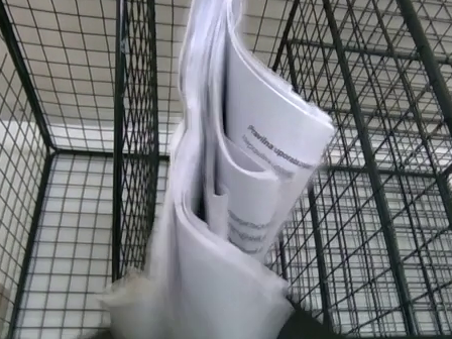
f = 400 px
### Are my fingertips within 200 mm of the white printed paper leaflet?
Yep.

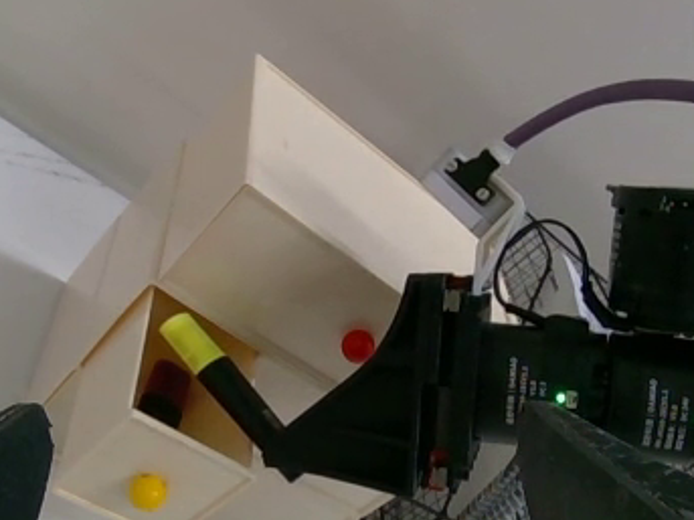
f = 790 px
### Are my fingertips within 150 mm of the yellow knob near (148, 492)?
Nope.

